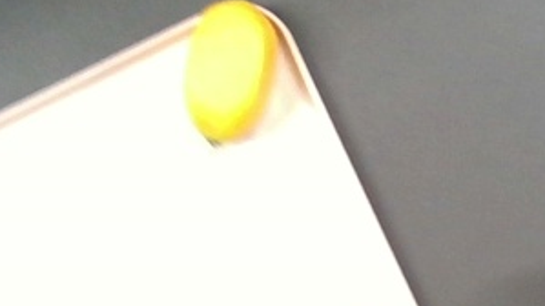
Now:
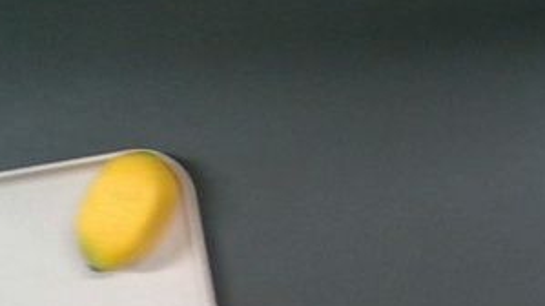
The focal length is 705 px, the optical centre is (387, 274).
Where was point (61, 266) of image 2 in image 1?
[174, 157]
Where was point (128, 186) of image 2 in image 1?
[227, 44]
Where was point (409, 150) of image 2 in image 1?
out of view
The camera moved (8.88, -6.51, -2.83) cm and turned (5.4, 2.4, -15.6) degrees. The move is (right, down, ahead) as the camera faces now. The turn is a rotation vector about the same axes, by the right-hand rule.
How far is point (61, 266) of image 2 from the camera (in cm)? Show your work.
Same point in image 1: (174, 157)
Lens distortion: small
Without the rotation = (174, 157) rotated by (-5.4, -2.4, 15.6) degrees = (176, 166)
Parallax in x = 176 - 61 = 115 px
Pixels from centre = 176 - 387 = -211 px
Depth = (focal length · move right - pixels from centre · move ahead) / parallax = (705 · 8.88 - (-211) · (-2.83)) / 115 = (6260.4 - 597.13) / 115 = 5663.27 / 115 = 49.2 cm
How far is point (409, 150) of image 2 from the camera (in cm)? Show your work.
Same point in image 1: out of view, so can't triangulate
Depth ≈ 48.2 cm
